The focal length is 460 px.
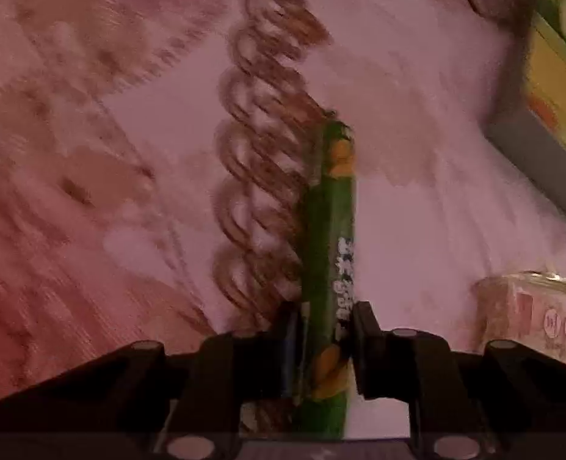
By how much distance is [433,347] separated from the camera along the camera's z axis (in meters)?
0.096

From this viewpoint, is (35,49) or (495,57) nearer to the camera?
(35,49)

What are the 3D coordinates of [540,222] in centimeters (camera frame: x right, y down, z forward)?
(15.4, -0.3, 24.1)

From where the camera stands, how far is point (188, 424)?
0.069 metres

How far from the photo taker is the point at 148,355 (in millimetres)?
91

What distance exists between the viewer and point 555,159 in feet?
0.752

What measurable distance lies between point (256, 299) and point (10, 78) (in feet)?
0.384

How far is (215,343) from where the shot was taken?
0.328 ft

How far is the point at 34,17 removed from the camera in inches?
5.37

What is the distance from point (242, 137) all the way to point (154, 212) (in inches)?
1.85

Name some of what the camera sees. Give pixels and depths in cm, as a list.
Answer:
- green snack stick (329, 259): 15.2 cm
- pale pink bedspread (90, 125): 14.6 cm

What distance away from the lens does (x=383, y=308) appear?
0.178 m

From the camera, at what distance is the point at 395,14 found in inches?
9.26

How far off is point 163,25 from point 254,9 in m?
0.046

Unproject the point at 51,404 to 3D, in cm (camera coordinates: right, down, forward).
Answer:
(-4.2, 3.2, 7.0)

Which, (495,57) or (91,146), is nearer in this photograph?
(91,146)

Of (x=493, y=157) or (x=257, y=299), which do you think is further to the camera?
(x=493, y=157)

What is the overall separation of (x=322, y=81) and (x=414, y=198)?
6.9 cm
